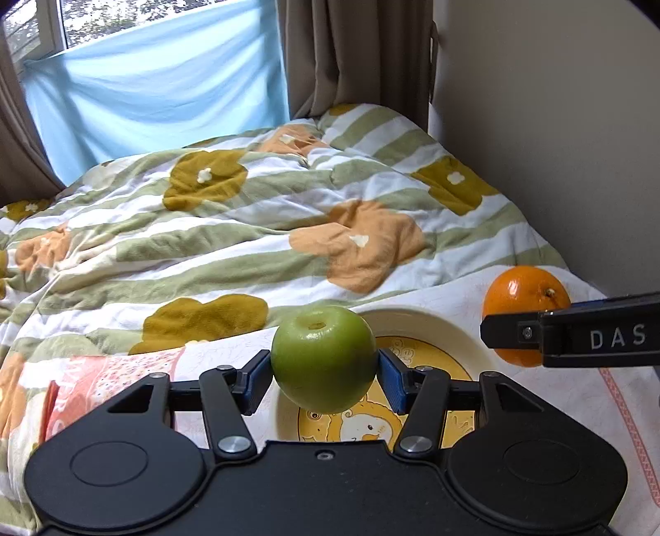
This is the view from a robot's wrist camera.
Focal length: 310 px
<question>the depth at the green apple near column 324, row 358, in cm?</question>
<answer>around 12.4 centimeters</answer>
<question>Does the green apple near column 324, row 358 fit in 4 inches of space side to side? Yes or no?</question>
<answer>yes</answer>
